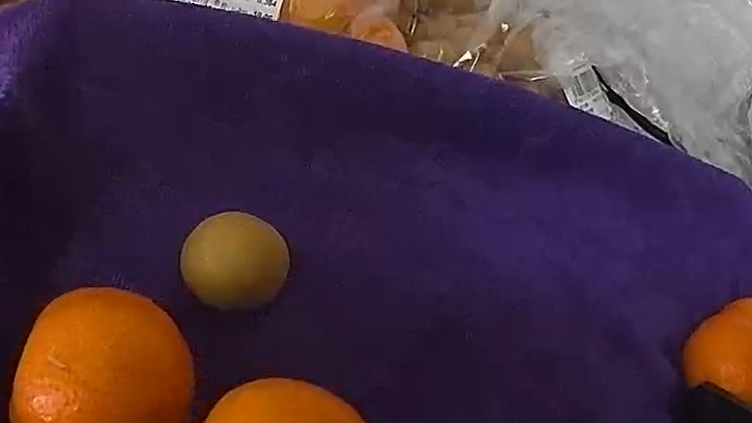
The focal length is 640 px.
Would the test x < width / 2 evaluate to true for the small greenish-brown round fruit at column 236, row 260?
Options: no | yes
yes

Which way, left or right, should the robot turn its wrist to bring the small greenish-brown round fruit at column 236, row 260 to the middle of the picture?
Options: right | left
left

